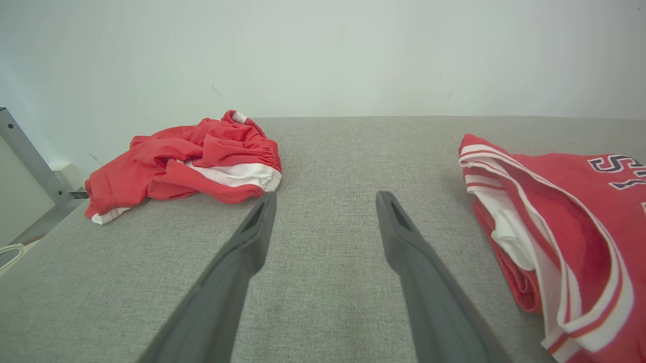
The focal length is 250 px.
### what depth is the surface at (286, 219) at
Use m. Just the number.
0.238

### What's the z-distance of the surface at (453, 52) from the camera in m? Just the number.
0.540

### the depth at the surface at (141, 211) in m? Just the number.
0.263

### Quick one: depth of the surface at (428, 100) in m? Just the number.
0.599

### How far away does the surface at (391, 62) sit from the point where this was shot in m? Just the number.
0.557

